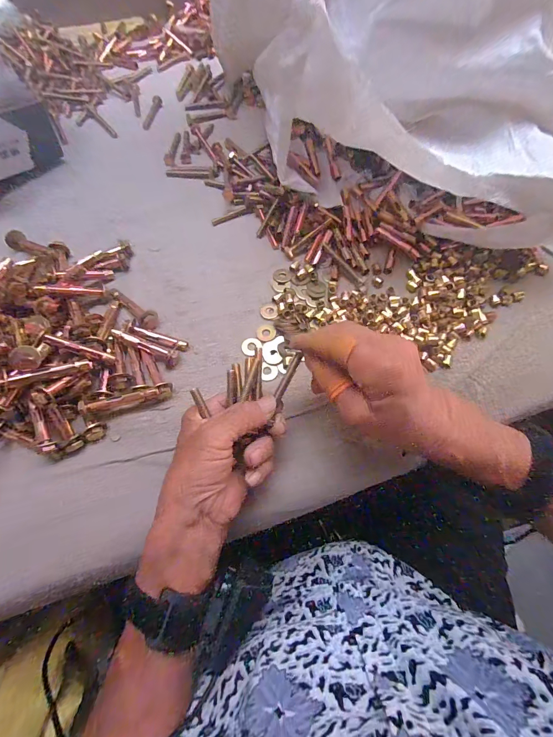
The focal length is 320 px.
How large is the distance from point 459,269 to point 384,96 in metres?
0.190

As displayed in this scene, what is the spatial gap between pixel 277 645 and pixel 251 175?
1.592ft

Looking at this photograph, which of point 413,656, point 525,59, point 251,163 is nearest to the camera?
point 413,656

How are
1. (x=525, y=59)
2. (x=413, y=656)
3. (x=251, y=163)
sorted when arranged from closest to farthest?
(x=413, y=656)
(x=525, y=59)
(x=251, y=163)

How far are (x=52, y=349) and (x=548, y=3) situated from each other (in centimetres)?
49.8

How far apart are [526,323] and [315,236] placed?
0.248m

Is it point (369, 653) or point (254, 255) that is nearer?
point (369, 653)

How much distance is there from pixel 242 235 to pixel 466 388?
300 mm

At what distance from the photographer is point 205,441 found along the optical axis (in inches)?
8.38

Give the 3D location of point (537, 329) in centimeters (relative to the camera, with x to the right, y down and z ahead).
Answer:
(27.7, -4.1, 34.1)

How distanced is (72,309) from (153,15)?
0.614 m

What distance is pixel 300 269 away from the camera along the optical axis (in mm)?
366

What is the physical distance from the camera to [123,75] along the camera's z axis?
49.5 centimetres

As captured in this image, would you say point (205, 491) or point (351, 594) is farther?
point (351, 594)

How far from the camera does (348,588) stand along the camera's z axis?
11.47 inches

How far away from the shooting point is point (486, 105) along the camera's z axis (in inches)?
12.07

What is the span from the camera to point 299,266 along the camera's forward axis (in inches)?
14.43

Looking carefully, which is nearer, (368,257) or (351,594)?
(351,594)

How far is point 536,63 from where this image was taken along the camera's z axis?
0.276 meters

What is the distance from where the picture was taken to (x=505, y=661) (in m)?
0.203

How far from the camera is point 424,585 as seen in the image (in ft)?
1.046

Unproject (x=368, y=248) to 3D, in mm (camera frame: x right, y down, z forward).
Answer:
(107, -140, 376)

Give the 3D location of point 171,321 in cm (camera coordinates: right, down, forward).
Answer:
(-10.9, -4.9, 33.3)
